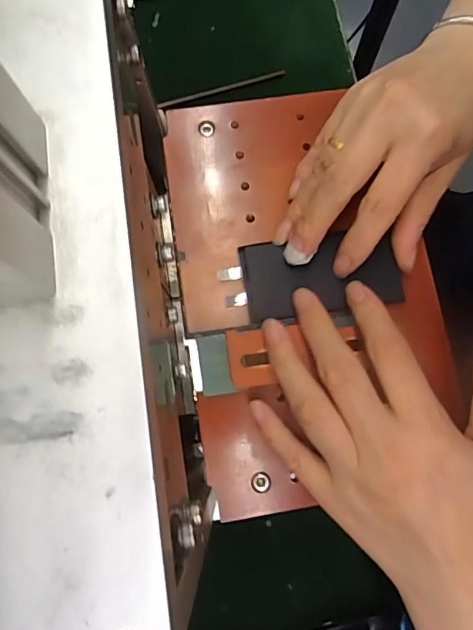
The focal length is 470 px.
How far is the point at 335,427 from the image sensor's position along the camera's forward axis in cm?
20.7

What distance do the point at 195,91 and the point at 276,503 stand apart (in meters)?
0.332

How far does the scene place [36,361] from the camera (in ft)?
0.387

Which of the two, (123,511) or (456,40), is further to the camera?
(456,40)

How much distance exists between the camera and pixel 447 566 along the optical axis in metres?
0.204

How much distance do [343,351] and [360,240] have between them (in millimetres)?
62

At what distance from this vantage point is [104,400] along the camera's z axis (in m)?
0.117

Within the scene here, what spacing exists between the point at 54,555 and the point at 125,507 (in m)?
0.018

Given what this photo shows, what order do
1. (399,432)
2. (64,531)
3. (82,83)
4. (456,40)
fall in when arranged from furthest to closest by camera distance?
(456,40) > (399,432) > (82,83) > (64,531)

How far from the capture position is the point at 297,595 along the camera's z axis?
335 millimetres

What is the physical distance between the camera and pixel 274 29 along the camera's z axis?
41.0cm

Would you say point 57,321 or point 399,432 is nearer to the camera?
point 57,321

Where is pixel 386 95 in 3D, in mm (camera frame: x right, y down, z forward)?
(70, -103, 211)

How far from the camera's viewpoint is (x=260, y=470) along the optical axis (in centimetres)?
24.2

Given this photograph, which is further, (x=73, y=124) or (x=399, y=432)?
(x=399, y=432)

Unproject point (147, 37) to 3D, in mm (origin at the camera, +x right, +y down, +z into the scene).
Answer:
(-79, -249, 409)

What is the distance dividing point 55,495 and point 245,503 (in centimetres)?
14.4

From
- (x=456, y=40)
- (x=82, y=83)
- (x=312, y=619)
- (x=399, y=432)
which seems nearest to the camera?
(x=82, y=83)

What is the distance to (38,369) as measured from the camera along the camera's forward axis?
0.118m

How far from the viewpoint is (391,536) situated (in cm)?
21.1

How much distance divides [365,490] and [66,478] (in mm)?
141

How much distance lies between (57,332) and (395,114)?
177 millimetres

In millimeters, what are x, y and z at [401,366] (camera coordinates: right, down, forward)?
(74, 23, 211)
